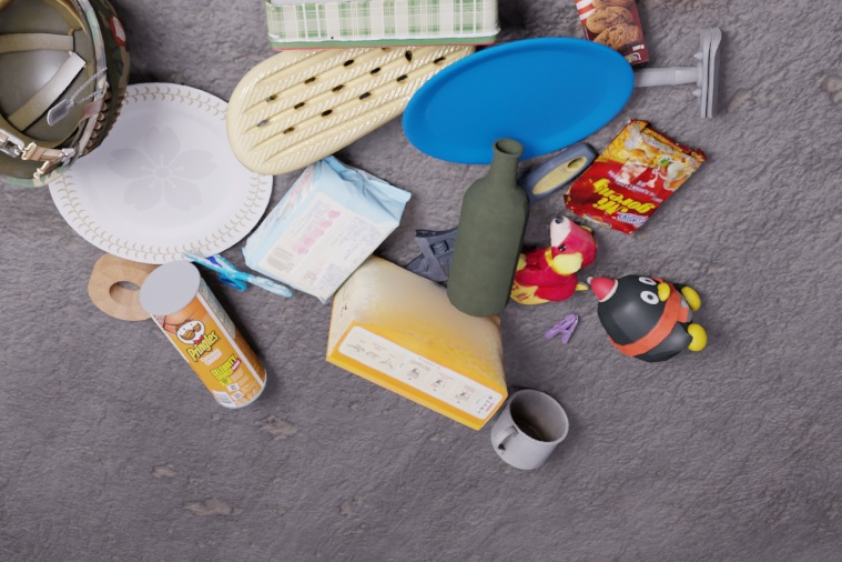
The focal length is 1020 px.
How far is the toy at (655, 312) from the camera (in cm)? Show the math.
Opposite edges: (601, 325), (703, 326)
Physical size across the line of sight ≈ 11.7 cm
Apparent size = sqrt((703 - 601)^2 + (326 - 325)^2) = 102 px
Distance = focal length * physical size / apparent size = 1020 * 11.7 / 102 = 117.0 cm
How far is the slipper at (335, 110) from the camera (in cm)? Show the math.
Opposite edges: (240, 162), (473, 46)
Physical size across the line of sight ≈ 25.6 cm
Apparent size = sqrt((473 - 240)^2 + (162 - 46)^2) = 260 px
Distance = focal length * physical size / apparent size = 1020 * 25.6 / 260 = 100.4 cm
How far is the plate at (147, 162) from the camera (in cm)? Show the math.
Opposite edges: (223, 100), (100, 250)
Physical size across the line of sight ≈ 21.2 cm
Apparent size = sqrt((223 - 100)^2 + (250 - 100)^2) = 194 px
Distance = focal length * physical size / apparent size = 1020 * 21.2 / 194 = 111.5 cm
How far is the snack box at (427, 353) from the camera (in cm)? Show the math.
Opposite edges: (331, 304), (506, 385)
Physical size across the line of sight ≈ 21.8 cm
Apparent size = sqrt((506 - 331)^2 + (385 - 304)^2) = 193 px
Distance = focal length * physical size / apparent size = 1020 * 21.8 / 193 = 115.2 cm
